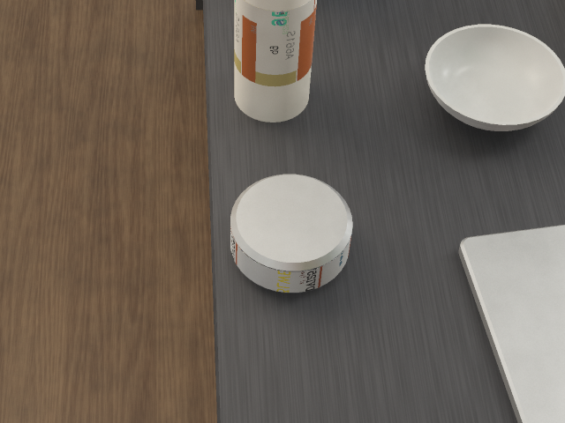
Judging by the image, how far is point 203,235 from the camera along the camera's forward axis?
1.74m

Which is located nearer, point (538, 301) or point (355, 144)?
point (538, 301)

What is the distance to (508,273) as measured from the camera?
0.74 m

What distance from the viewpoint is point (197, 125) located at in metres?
1.88

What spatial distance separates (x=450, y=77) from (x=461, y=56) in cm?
2.2

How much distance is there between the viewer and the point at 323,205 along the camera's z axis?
0.74 m

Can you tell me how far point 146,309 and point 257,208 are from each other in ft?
3.08

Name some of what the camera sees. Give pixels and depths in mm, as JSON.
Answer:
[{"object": "can", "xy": [290, 233], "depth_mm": 727}]

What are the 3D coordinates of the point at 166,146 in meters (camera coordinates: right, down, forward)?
(-0.202, -0.113, 1.851)

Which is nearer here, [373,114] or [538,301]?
[538,301]

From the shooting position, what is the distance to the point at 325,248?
0.72 metres

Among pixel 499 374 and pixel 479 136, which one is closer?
pixel 499 374

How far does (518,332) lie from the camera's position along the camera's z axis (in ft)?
2.34

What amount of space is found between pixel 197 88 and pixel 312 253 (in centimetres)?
126.0

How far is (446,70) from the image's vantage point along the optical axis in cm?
86.6

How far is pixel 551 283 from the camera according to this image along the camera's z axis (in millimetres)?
738

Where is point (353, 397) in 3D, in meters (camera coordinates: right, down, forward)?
(0.046, 0.121, 0.691)

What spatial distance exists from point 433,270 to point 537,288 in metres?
0.07
